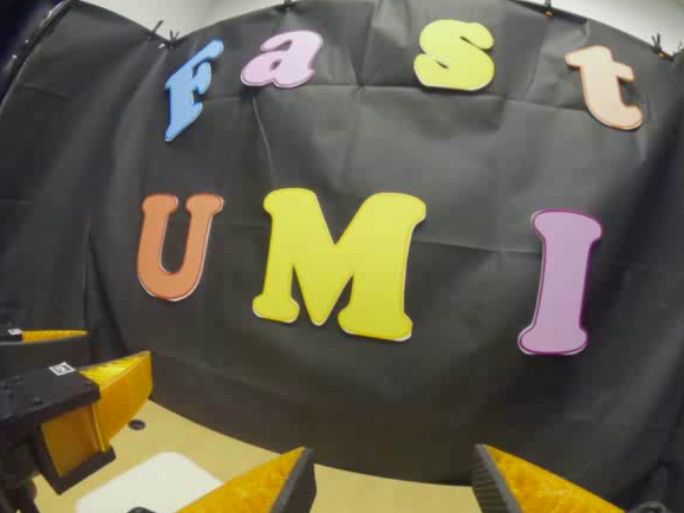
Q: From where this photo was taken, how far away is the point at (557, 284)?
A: Around 666 mm
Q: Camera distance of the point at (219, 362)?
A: Around 912 mm
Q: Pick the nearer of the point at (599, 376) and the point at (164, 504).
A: The point at (164, 504)
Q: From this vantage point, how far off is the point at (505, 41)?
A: Around 757 mm
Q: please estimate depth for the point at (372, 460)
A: Around 766 mm
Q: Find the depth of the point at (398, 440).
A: Around 744 mm
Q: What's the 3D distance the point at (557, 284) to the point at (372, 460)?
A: Around 597 mm
